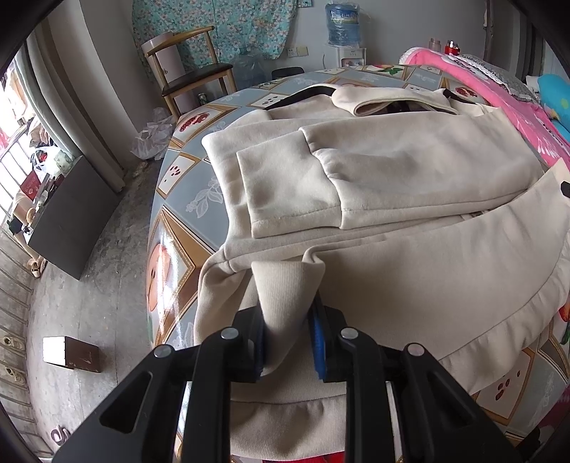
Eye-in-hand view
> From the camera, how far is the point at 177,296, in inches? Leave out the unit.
6.1
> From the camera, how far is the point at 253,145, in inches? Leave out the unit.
8.5
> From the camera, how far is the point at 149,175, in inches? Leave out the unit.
42.9
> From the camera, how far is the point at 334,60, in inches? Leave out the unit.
49.0
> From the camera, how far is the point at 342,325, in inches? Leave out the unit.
3.3
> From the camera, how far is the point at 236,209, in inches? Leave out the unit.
6.5
